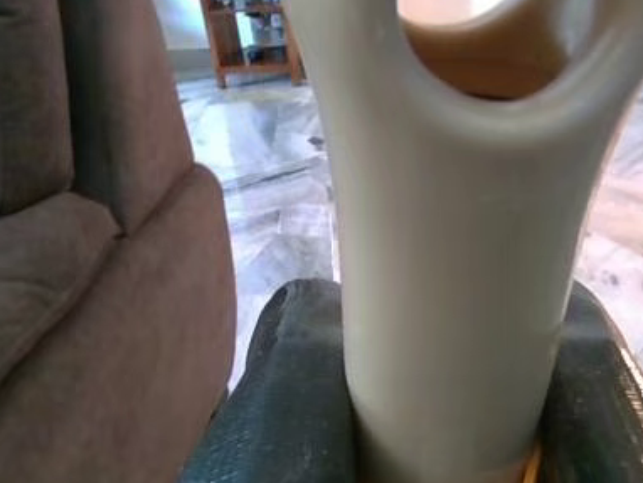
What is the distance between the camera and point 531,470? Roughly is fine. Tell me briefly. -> The range from the camera to point 531,470 is 7 centimeters.
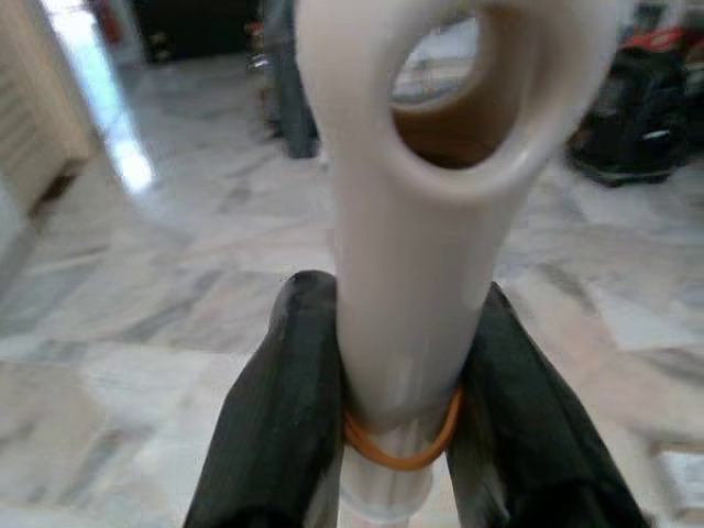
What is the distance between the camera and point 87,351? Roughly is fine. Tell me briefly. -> The range from the camera to point 87,351 is 110 centimeters.
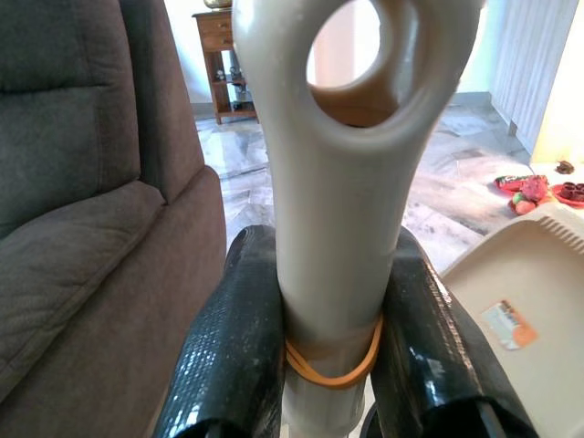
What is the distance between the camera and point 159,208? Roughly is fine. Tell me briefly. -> The range from the camera to point 159,208 is 75 centimeters.
